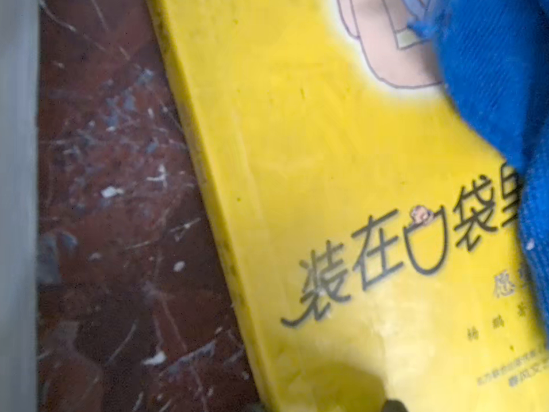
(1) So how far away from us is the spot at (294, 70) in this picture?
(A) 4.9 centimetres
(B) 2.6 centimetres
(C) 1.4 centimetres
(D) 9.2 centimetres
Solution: (D) 9.2 centimetres
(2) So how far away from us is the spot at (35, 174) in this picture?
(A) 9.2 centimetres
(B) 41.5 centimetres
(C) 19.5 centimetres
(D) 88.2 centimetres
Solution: (A) 9.2 centimetres
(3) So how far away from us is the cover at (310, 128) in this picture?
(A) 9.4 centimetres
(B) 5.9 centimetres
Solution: (A) 9.4 centimetres
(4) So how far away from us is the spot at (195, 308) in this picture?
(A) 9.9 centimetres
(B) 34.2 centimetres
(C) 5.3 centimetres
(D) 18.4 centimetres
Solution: (A) 9.9 centimetres
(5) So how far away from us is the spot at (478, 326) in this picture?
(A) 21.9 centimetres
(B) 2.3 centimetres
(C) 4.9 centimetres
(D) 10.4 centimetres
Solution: (D) 10.4 centimetres
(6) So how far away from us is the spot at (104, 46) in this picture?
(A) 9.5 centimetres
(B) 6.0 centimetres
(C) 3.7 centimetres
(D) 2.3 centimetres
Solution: (A) 9.5 centimetres
